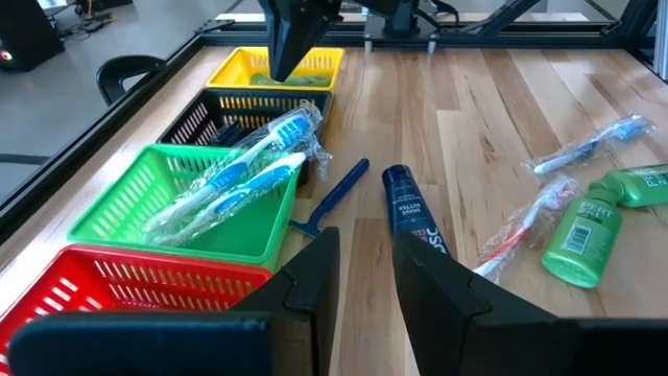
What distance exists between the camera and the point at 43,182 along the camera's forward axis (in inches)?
13.61

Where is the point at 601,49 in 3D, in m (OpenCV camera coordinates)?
(0.434, -0.231, 0.547)

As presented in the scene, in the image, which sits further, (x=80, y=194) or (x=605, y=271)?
(x=80, y=194)

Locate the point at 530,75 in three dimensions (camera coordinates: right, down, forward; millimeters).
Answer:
(286, -170, 494)

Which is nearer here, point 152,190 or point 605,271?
point 605,271

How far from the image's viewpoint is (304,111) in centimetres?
27.7

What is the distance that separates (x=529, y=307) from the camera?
0.198 ft

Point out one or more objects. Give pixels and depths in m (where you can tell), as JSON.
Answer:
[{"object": "blue razor", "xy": [333, 195], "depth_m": 0.321}, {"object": "red basket", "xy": [115, 287], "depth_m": 0.244}, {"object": "green bottle", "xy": [297, 76]}]

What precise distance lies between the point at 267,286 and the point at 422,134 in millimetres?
361

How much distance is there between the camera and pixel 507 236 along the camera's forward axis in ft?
0.940

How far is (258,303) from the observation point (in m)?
0.062

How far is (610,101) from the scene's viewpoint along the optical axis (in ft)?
1.426

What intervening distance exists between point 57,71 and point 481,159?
3489mm

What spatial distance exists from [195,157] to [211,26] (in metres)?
0.454

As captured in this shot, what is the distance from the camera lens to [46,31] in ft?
9.526

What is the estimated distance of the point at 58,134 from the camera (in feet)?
6.686

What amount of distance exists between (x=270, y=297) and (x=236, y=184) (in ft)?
0.739

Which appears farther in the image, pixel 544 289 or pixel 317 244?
pixel 544 289
